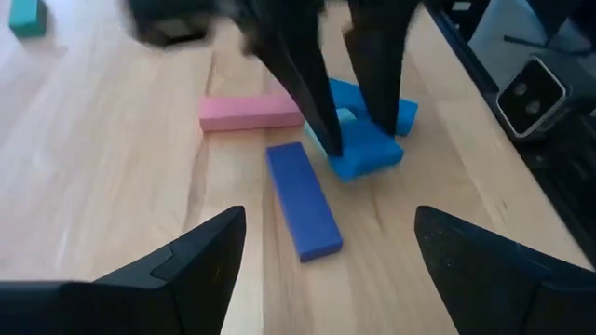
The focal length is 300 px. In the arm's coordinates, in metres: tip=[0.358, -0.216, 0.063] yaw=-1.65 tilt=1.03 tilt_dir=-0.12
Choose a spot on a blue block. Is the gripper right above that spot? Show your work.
Blue block: pixel (304, 207)
Spot straight below the gripper: (312, 283)
Gap right in the picture ≈ -0.004 m
Gap up in the picture ≈ 0.039 m
Picture right, in the arm's axes = (cos(yaw), sin(yaw)) = (cos(-1.65), sin(-1.65)) = (-0.079, -0.997)
Picture up, in the arm's axes = (-sin(yaw), cos(yaw)) = (0.997, -0.079)
Move = gap right × picture right + gap up × picture up = -0.004 × (-0.079, -0.997) + 0.039 × (0.997, -0.079) = (0.039, 0.001) m
Goal = tip + move = (0.358, -0.216) + (0.039, 0.001) = (0.397, -0.215) m
Distance to move = √(0.039² + 0.001²) = 0.039 m
Lined up (within 0.02 m)? 0.039 ≥ 0.02, so no
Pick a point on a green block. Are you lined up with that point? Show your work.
Green block: pixel (28, 21)
Spot straight below the gripper: (312, 283)
Gap right in the picture ≈ -0.271 m
Gap up in the picture ≈ 0.242 m
Picture right, in the arm's axes = (cos(yaw), sin(yaw)) = (cos(-1.65), sin(-1.65)) = (-0.079, -0.997)
Picture up, in the arm's axes = (-sin(yaw), cos(yaw)) = (0.997, -0.079)
Move = gap right × picture right + gap up × picture up = -0.271 × (-0.079, -0.997) + 0.242 × (0.997, -0.079) = (0.263, 0.251) m
Goal = tip + move = (0.358, -0.216) + (0.263, 0.251) = (0.621, 0.035) m
Distance to move = √(0.263² + 0.251²) = 0.364 m
Lined up (within 0.02 m)? 0.364 ≥ 0.02, so no
